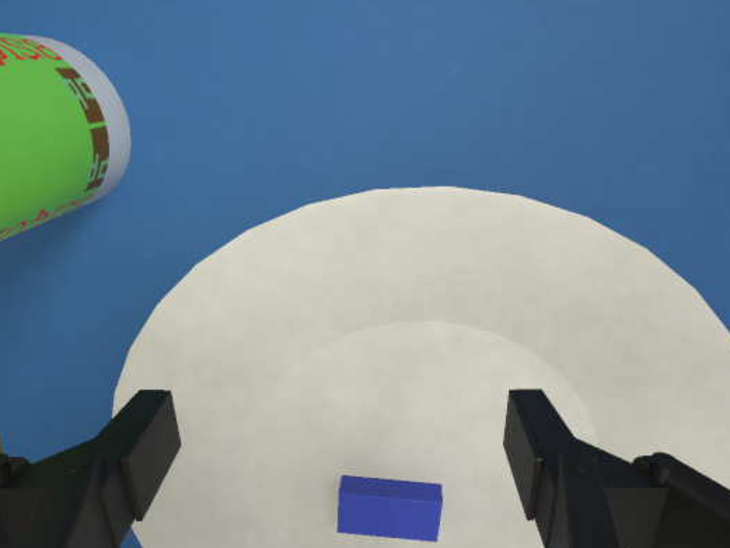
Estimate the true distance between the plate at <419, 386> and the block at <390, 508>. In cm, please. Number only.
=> 5.8
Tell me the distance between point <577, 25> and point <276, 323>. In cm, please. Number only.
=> 14.6
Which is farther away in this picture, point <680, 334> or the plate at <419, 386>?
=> plate at <419, 386>
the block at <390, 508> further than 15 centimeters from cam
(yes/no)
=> yes
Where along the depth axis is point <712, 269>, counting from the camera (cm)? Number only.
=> 19.5
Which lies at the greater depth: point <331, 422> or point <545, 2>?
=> point <331, 422>
